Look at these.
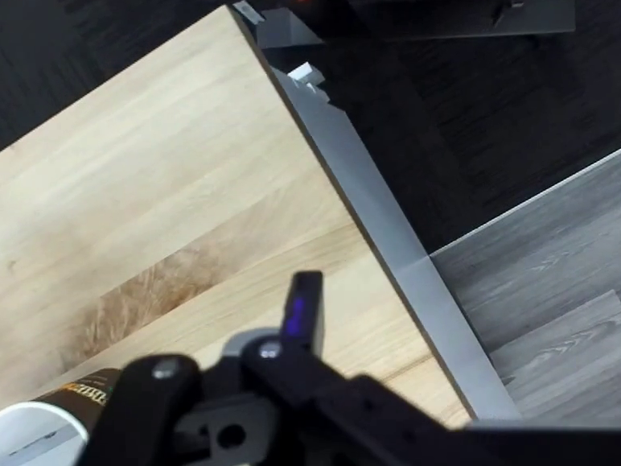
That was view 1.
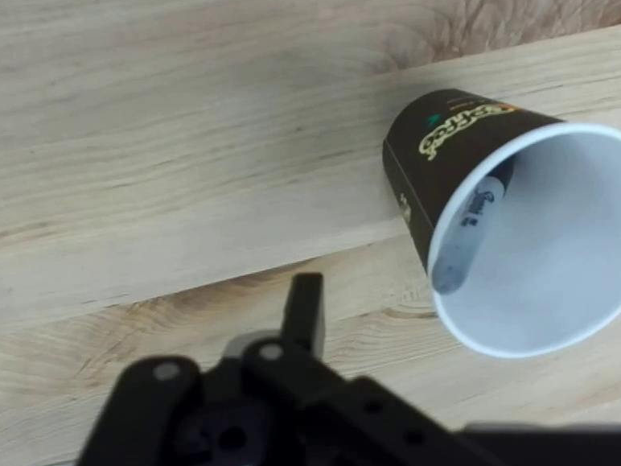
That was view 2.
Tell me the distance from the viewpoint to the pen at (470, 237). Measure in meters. 0.20 m.
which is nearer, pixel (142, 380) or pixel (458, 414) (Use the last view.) Pixel (142, 380).
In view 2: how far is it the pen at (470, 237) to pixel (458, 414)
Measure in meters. 0.21 m.
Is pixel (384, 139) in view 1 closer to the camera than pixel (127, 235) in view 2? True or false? False.
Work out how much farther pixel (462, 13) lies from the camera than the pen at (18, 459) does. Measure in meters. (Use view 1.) 0.78 m.
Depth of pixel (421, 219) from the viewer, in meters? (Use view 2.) 0.20 m.
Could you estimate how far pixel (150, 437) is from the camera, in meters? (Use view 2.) 0.09 m.
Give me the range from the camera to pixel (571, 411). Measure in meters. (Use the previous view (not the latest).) 1.39 m.
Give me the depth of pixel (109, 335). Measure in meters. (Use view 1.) 0.55 m.
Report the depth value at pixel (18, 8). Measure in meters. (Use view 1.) 1.52 m.
